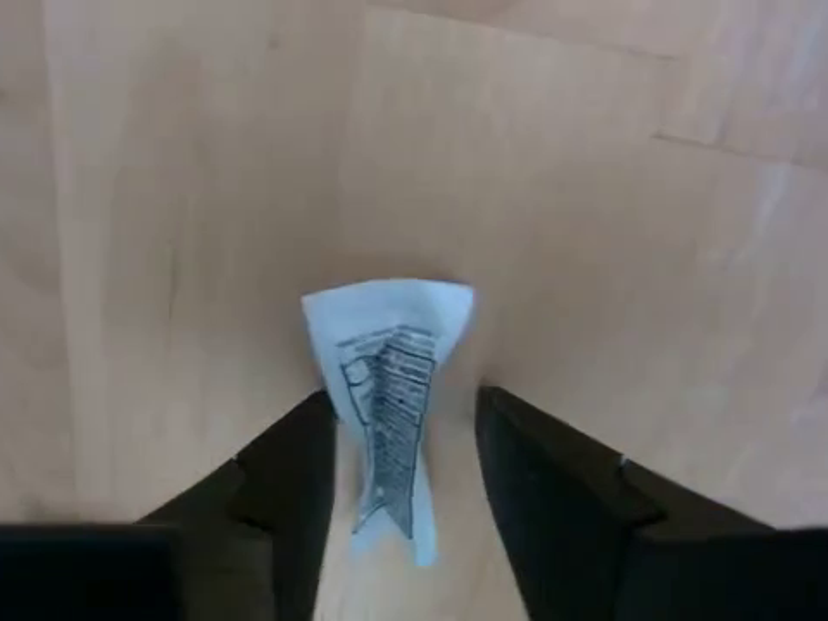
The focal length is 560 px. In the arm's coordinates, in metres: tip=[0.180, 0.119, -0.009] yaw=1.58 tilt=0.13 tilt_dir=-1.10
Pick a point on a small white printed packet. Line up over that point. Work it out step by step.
Small white printed packet: at (390, 406)
Where the gripper would land: (404, 408)
Offset right in the image: about -0.003 m
Offset up in the image: about 0.004 m
Image right, in the arm's axes = (cos(yaw), sin(yaw)) = (cos(1.58), sin(1.58)) = (-0.009, 1.000)
Image up, in the arm's axes = (-sin(yaw), cos(yaw)) = (-1.000, -0.009)
Move = offset right * image right + offset up * image up = -0.003 * (-0.009, 1.000) + 0.004 * (-1.000, -0.009) = (-0.004, -0.003) m
Target = tip + move = (0.180, 0.119) + (-0.004, -0.003) = (0.176, 0.116) m
Distance to move = sqrt((-0.004)^2 + (-0.003)^2) = 0.005 m
Lined up already (within 0.02 m)? 0.005 < 0.02, so yes
